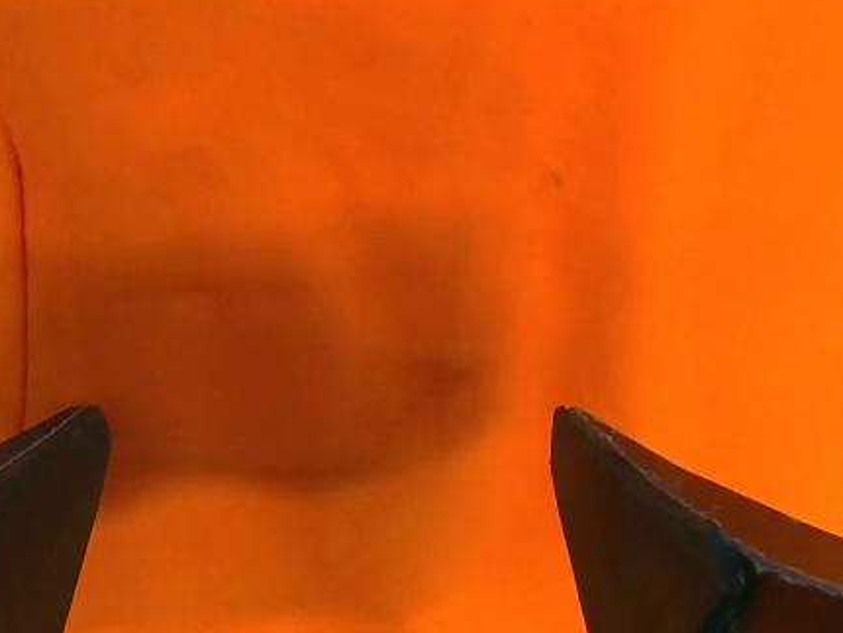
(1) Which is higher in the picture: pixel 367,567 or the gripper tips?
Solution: The gripper tips are higher in the picture.
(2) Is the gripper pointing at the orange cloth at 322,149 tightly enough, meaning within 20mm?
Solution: no
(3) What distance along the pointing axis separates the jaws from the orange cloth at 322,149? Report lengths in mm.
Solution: Close to 34mm.
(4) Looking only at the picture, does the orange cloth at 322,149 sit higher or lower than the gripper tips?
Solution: The orange cloth at 322,149 is higher in the picture.
